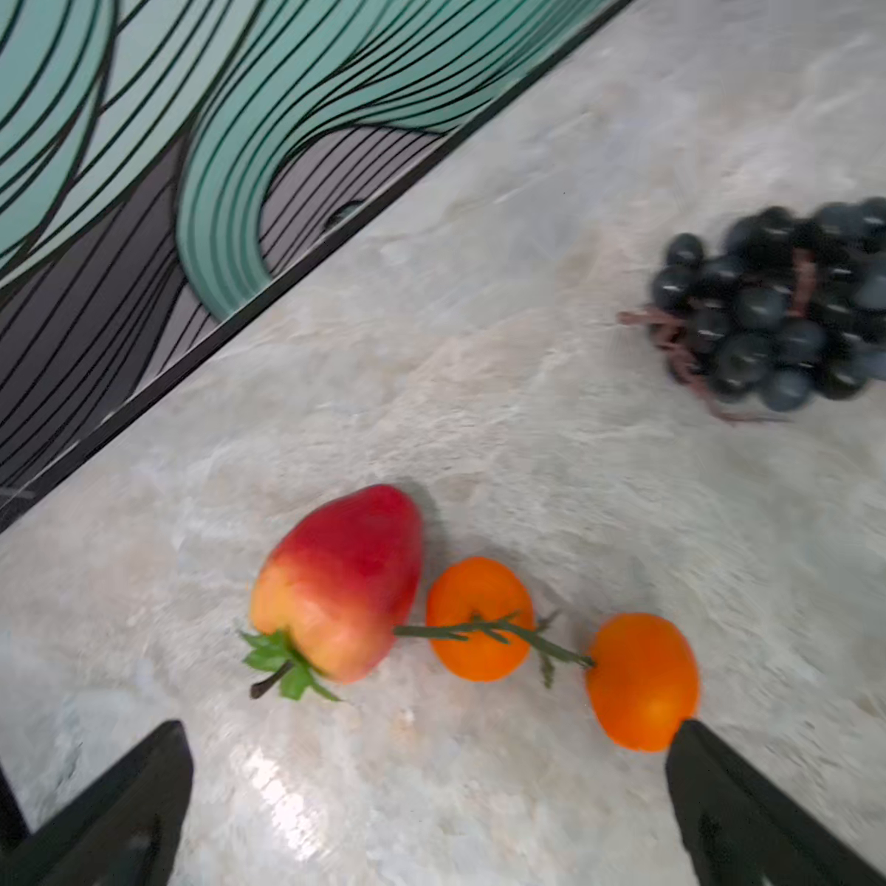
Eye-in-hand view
Q: Is the closest approach of the TCP's axis to the red-yellow fruit within 2 centimeters? Return JSON.
A: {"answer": false}
Q: Along the approach direction, how far must the gripper still advance to reach the red-yellow fruit? Use cm. Return JSON.
A: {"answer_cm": 7.5}
